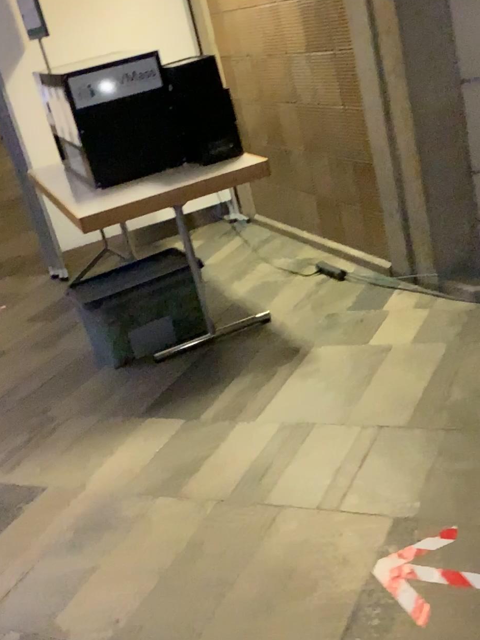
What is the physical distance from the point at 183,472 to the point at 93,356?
117 centimetres

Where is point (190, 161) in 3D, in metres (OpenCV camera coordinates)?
(-0.22, -0.71, 3.70)

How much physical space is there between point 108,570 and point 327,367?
1.24m

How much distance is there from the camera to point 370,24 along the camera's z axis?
10.9 feet

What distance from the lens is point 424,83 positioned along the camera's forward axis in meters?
3.37

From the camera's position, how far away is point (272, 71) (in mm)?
4296

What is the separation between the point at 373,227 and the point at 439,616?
7.70 feet

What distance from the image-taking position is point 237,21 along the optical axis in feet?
14.7

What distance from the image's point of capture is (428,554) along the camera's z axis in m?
2.11

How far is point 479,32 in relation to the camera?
3253 millimetres

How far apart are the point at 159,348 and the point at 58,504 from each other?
1.11 meters

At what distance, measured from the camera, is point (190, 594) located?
2198 millimetres

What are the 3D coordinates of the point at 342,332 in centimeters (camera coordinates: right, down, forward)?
(44, 5, 354)

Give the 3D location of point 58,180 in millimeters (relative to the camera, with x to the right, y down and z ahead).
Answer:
(-908, -696, 4141)

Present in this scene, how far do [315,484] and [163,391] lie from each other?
1049 millimetres

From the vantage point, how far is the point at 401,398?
9.48 feet

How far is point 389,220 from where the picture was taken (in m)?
3.65
